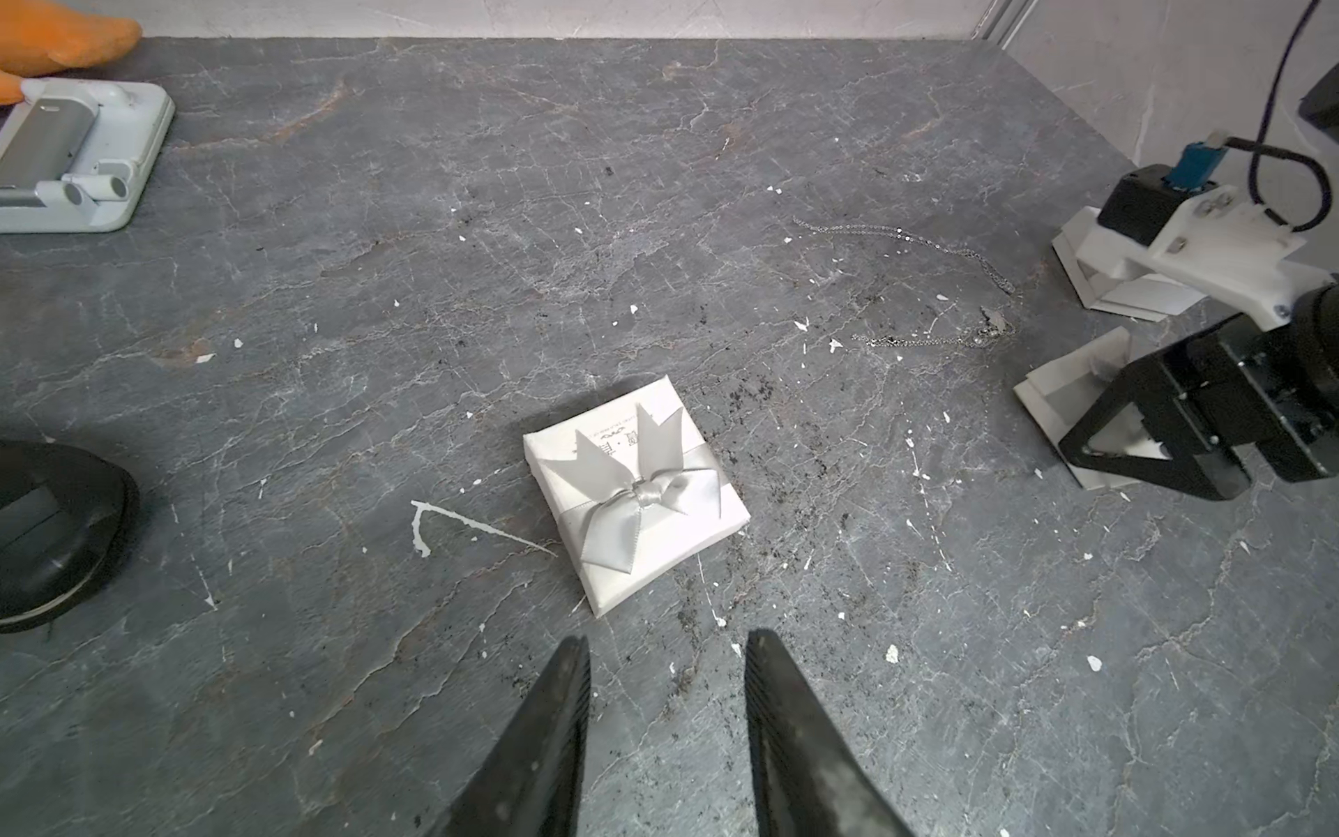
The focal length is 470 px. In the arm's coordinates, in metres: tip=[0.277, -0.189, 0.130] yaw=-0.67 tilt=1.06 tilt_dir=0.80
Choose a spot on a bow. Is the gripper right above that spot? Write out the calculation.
Bow: at (634, 493)
Going straight down, the gripper lands at: (619, 695)
Error right in the image ≈ -0.001 m
Error up in the image ≈ 0.064 m
Image right, in the arm's axes = (cos(yaw), sin(yaw)) = (cos(-0.67), sin(-0.67)) = (0.784, -0.621)
Image up, in the arm's axes = (-sin(yaw), cos(yaw)) = (0.621, 0.784)
Move = error right × image right + error up × image up = -0.001 × (0.784, -0.621) + 0.064 × (0.621, 0.784) = (0.039, 0.051) m
New position = tip + move = (0.277, -0.189) + (0.039, 0.051) = (0.316, -0.138) m
Distance to move = √(0.039² + 0.051²) = 0.064 m
Lined up (within 0.02 m)? 0.064 ≥ 0.02, so no
